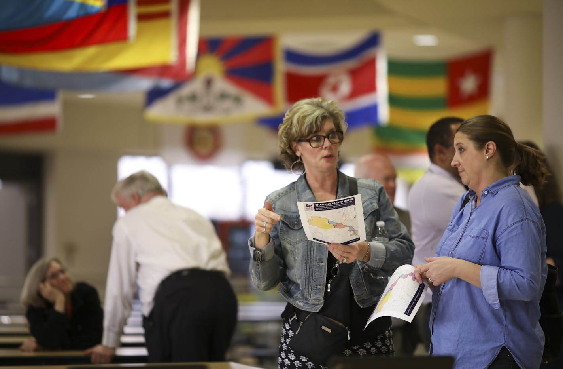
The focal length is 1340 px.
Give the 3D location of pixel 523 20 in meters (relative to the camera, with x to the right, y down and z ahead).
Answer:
(2.49, -1.68, 13.82)

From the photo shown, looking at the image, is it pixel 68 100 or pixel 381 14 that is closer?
pixel 381 14

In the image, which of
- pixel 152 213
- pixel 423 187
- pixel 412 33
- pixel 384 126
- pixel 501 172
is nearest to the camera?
pixel 501 172

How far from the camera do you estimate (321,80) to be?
1928 centimetres

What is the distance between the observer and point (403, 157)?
86.4ft

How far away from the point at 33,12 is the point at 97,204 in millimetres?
18589

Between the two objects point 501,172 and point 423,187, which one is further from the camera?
point 423,187

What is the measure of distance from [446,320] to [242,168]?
2552 centimetres

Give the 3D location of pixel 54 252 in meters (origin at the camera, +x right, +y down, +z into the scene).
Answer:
(-4.78, 1.43, 28.27)

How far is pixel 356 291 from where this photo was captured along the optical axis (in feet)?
17.0

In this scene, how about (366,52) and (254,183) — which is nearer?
(366,52)

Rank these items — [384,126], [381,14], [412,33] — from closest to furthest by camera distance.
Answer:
1. [381,14]
2. [412,33]
3. [384,126]

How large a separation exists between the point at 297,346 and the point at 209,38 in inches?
508

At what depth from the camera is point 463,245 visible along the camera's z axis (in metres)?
4.54

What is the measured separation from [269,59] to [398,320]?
935cm

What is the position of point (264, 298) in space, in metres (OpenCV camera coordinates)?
(-0.30, 2.01, 23.80)

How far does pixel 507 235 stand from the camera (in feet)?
14.1

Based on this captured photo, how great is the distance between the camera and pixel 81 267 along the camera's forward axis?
28594 millimetres

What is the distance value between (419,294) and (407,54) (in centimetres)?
2100

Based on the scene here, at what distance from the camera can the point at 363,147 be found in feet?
99.6

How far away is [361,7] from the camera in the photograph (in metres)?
16.6

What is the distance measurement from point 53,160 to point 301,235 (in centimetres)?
2327

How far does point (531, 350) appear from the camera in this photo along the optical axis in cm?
436
